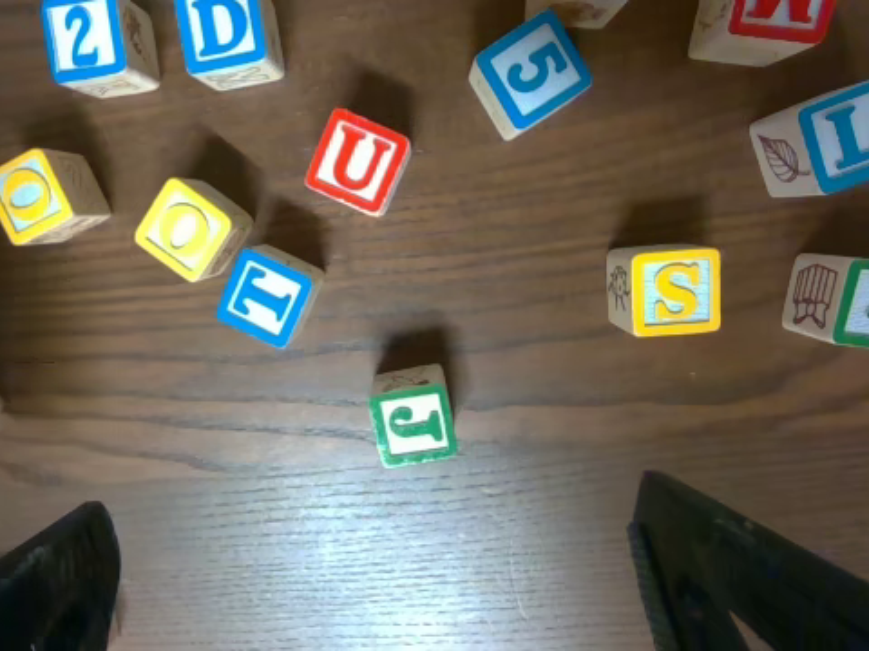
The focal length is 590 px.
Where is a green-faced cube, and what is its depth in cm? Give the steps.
Location: (411, 418)
Edges: (374, 423), (449, 409)
Size in the image = sqrt((449 - 374)^2 + (423 - 409)^2) = 76 px
True size: about 2.9 cm
Depth = focal length * true size / size in the image = 590 * 2.9 / 76 = 22.5 cm
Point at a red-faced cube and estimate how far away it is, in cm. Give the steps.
Location: (364, 152)
Edges: (320, 146), (399, 181)
Size in the image = sqrt((399 - 320)^2 + (181 - 146)^2) = 86 px
True size: about 3.1 cm
Depth = focal length * true size / size in the image = 590 * 3.1 / 86 = 21.3 cm
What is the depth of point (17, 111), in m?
0.252
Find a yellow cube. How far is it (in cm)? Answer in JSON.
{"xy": [42, 188], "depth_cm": 22.5}
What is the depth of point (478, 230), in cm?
23.9
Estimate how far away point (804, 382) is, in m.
0.235
